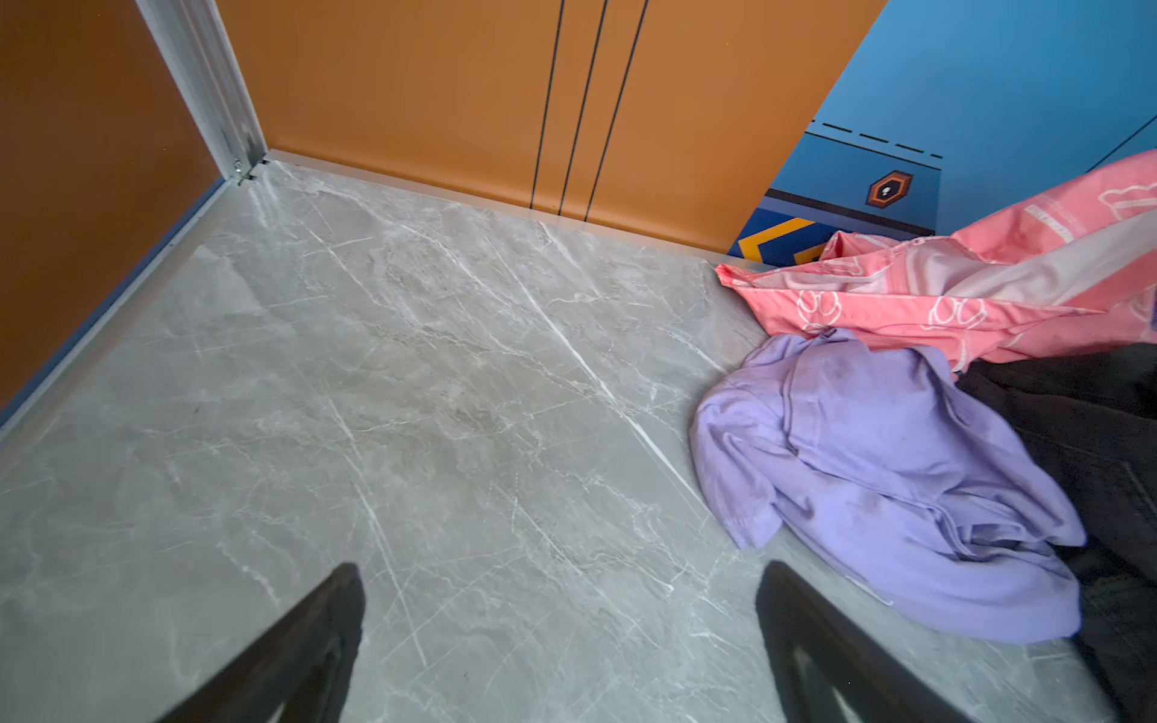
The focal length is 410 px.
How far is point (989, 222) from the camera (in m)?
0.332
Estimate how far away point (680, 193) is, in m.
0.503
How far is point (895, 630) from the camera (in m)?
0.314
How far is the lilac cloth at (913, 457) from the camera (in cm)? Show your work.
Actual size ≈ 19.4 cm
Edge pixels: (861, 582), (950, 371)
Size in the image = √((950 − 861)² + (582 − 371)²) = 229 px
Depth = focal length × actual size ÷ size in the image = 410 × 19.4 ÷ 229 = 34.7 cm
